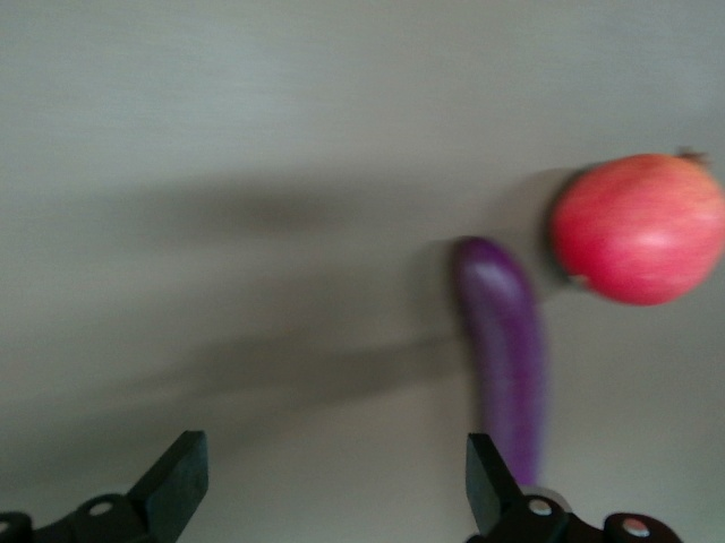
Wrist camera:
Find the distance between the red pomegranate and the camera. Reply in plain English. Roughly 8.2 in.
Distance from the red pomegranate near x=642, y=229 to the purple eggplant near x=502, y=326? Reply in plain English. Somewhere around 3.2 in.
